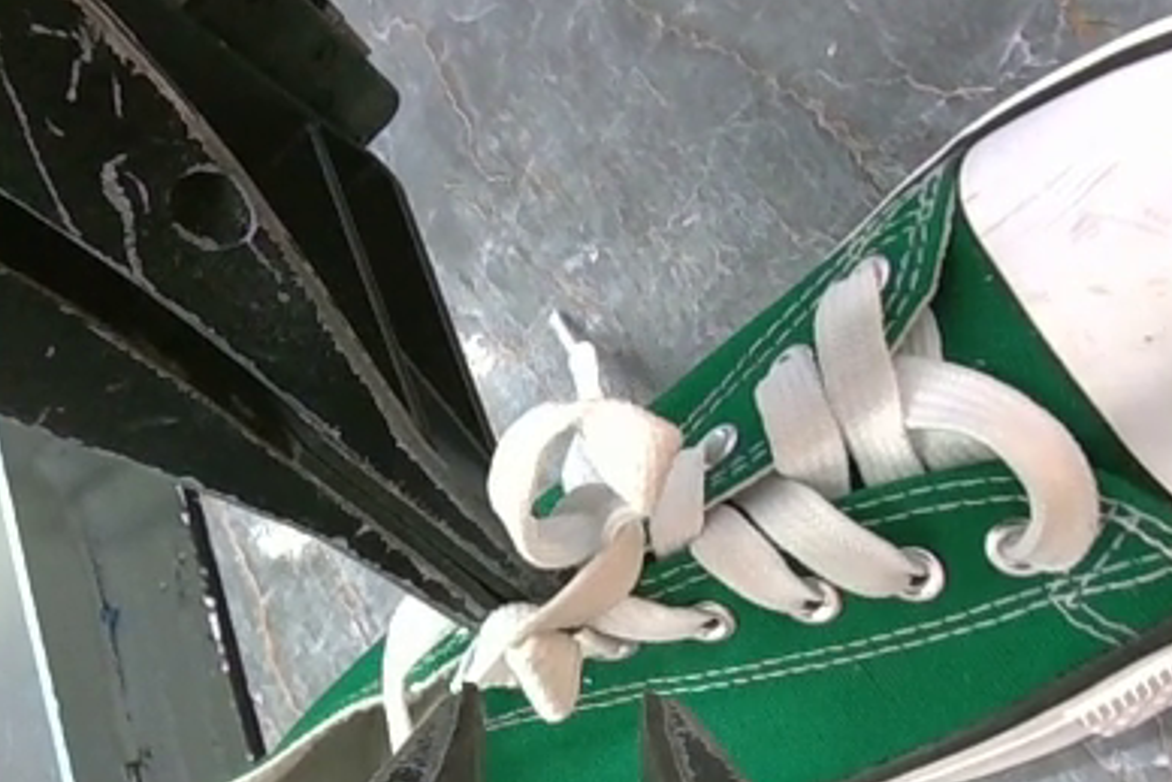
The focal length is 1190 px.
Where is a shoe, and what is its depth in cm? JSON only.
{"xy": [1097, 409], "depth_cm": 16.1}
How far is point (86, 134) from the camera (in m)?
0.114
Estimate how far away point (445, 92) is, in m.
0.312
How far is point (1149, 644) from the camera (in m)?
0.171
